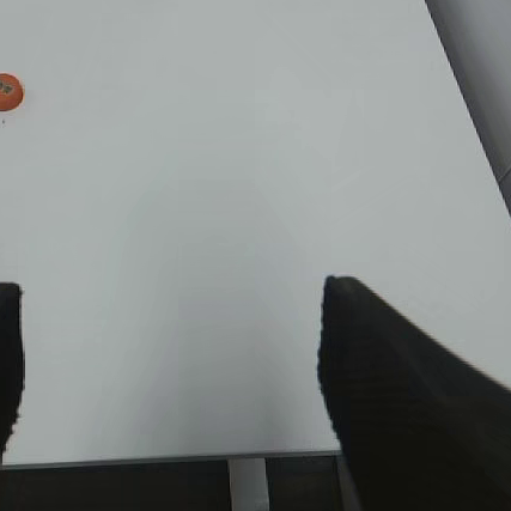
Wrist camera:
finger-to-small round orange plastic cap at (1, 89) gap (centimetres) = 37.6
